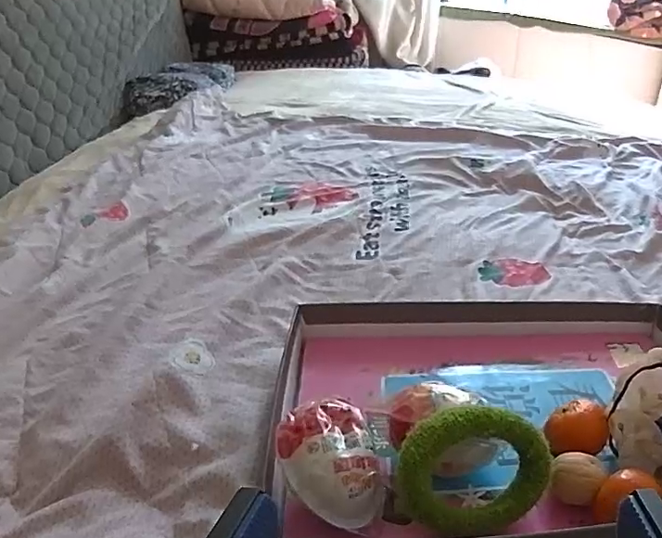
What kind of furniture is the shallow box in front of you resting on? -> It is resting on a bed.
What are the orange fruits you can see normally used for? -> They are normally peeled and eaten.
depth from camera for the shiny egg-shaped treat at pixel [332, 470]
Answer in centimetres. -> 26.2 cm
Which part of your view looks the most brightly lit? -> The top right.
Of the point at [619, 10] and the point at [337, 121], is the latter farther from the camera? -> No
